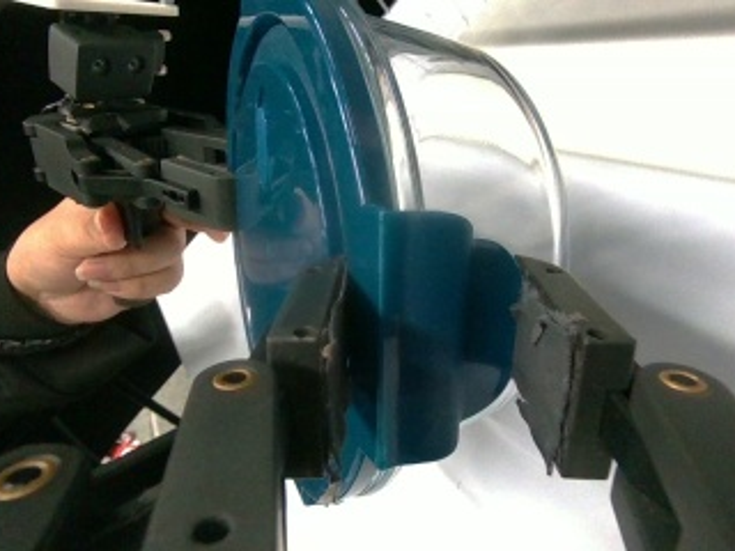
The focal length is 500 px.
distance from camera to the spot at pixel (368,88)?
Around 9.4 cm.

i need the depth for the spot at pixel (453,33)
43.6 cm or so.

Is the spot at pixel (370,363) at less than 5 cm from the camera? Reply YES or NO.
NO

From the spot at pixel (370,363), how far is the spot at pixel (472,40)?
Roughly 36.8 cm.

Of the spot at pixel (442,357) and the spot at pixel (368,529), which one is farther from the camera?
I'd go with the spot at pixel (368,529).

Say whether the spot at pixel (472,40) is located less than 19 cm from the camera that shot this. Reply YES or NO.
NO

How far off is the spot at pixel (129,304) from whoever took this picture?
It's 30.9 cm away.

